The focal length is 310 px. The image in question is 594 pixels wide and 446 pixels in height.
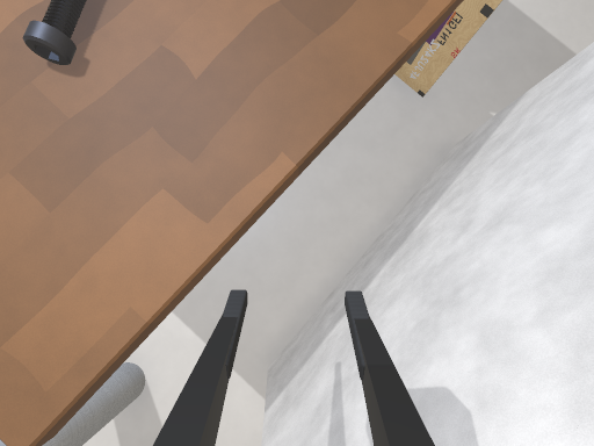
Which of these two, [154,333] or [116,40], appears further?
[154,333]

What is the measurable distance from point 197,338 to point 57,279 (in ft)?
2.12

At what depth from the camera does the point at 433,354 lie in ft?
0.82

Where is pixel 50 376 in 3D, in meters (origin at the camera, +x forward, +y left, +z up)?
(0.178, 0.139, -0.087)

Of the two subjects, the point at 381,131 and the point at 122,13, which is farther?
the point at 381,131

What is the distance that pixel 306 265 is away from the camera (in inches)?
32.39

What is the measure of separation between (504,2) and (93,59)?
1.27 meters

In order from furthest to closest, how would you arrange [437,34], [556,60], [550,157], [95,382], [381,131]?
[556,60] > [381,131] > [437,34] > [550,157] > [95,382]

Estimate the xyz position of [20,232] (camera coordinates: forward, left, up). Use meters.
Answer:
(0.190, 0.167, -0.006)

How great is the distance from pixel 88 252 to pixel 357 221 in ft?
2.37

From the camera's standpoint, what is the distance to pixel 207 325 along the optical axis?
78.1 centimetres

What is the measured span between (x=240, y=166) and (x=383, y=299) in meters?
0.32

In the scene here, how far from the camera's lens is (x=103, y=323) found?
0.605ft

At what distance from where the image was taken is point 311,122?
21.5cm

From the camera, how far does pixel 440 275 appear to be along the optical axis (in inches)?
13.61

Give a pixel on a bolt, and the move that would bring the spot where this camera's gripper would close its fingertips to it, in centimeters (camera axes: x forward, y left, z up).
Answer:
(55, 31), offset (4.8, 14.6, 14.9)

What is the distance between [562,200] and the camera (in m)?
0.26

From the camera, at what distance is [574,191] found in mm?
254
